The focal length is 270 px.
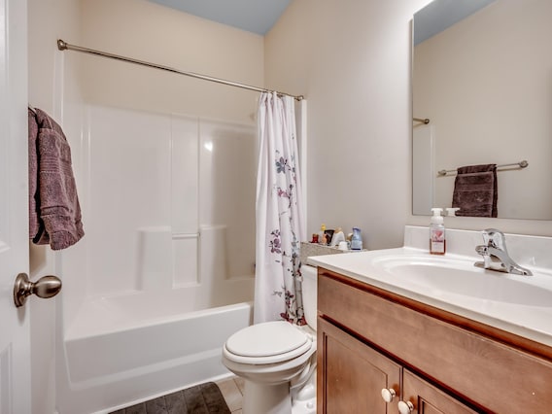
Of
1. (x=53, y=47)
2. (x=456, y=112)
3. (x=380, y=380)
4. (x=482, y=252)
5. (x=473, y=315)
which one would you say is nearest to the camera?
(x=473, y=315)

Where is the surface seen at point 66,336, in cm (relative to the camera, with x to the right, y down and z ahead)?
(-102, 63, 129)

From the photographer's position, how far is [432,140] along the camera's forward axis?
1.13 meters

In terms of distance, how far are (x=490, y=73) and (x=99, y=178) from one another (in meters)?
2.27

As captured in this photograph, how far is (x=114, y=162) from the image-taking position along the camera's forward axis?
1.98 m

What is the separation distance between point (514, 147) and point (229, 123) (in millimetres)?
2011

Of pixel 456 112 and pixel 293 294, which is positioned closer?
pixel 456 112

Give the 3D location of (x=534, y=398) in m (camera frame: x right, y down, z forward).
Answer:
(0.40, 0.30, 0.42)

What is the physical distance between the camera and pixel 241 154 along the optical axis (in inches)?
96.5

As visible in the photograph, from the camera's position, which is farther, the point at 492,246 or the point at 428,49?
the point at 428,49

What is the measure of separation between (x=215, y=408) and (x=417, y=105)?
1.76 metres

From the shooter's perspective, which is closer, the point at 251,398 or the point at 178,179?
the point at 251,398

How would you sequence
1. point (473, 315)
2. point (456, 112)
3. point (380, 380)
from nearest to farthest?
point (473, 315), point (380, 380), point (456, 112)

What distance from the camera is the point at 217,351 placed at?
5.27 ft

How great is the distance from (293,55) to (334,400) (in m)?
2.17

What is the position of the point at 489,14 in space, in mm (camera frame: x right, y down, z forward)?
(756, -685, 956)

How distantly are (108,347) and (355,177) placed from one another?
1.57 metres

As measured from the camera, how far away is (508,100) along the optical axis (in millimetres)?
907

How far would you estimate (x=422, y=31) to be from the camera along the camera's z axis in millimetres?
1143

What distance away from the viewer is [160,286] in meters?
2.05

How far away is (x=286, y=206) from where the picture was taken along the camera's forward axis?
171 cm

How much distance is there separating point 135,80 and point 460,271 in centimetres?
238

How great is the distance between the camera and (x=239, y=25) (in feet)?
7.81
